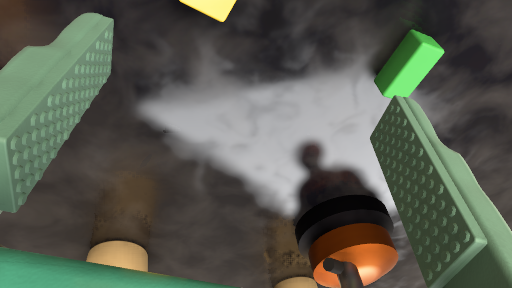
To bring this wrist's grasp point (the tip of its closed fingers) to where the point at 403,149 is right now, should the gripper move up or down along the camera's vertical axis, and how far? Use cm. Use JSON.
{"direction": "down", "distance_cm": 2.4}

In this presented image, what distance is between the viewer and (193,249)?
1.327ft

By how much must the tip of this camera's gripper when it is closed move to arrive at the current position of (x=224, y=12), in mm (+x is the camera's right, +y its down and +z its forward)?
(-16, -47, 57)

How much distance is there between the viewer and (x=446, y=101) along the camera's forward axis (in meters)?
0.30

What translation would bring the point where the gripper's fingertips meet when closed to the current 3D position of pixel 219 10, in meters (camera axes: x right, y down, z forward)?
(-0.019, -0.048, 0.056)

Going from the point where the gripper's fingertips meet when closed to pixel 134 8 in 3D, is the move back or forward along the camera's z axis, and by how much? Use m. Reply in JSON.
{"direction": "forward", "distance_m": 0.077}

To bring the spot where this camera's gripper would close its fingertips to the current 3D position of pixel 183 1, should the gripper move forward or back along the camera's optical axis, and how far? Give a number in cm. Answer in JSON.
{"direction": "forward", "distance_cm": 5.1}

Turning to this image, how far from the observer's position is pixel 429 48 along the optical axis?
0.797ft

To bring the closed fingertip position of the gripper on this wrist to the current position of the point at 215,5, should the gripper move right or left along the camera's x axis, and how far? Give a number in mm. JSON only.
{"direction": "left", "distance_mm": 21}

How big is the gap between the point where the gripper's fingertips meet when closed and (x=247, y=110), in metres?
0.14

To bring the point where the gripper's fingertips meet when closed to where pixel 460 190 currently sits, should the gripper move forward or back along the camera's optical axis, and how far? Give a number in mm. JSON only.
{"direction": "back", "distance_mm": 39}

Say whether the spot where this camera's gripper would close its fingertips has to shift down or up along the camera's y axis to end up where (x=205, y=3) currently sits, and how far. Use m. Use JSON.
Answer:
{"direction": "up", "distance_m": 0.050}

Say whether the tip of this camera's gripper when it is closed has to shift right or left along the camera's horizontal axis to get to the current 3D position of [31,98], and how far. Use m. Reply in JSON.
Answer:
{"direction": "left", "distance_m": 0.050}

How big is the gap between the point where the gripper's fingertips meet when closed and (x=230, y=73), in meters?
0.12

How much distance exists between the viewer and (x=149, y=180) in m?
0.32

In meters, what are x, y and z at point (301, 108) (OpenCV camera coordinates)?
(0.034, -0.027, 0.290)

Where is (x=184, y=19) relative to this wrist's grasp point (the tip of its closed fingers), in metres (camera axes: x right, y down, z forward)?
(-0.042, -0.052, 0.085)

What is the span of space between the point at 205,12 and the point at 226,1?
0.01m

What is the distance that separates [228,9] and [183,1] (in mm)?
23
